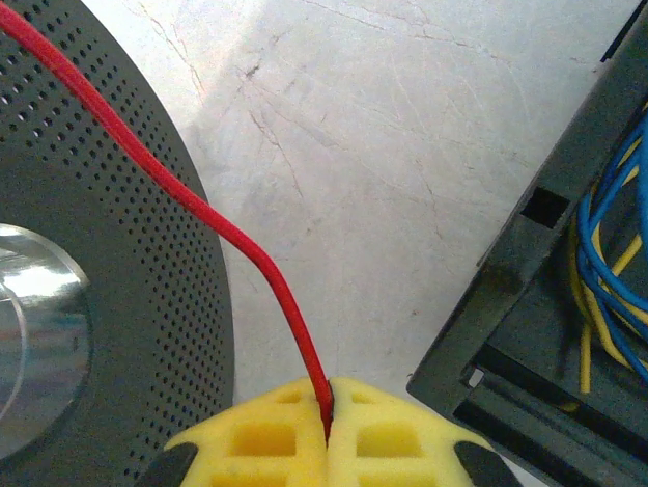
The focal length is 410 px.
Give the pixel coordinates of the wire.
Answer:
(262, 267)

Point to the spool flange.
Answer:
(117, 255)

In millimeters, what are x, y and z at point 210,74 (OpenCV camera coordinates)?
(-57, -86, 206)

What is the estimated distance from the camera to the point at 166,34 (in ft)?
0.71

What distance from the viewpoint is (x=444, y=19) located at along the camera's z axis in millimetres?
178

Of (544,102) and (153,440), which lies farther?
(544,102)

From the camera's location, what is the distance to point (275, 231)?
0.599ft

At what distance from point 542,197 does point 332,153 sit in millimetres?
111

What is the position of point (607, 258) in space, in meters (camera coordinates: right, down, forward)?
(0.096, 0.005, 0.138)

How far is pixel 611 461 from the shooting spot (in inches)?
4.01

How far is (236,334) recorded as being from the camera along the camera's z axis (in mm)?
179

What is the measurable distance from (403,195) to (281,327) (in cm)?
7.6

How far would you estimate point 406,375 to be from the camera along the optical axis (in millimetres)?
158

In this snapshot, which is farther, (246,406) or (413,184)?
(413,184)

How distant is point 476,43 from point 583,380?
0.14 metres

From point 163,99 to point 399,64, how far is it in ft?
0.40

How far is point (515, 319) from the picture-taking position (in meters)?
0.15

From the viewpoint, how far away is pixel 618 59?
0.08m

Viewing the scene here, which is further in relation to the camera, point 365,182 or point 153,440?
point 365,182
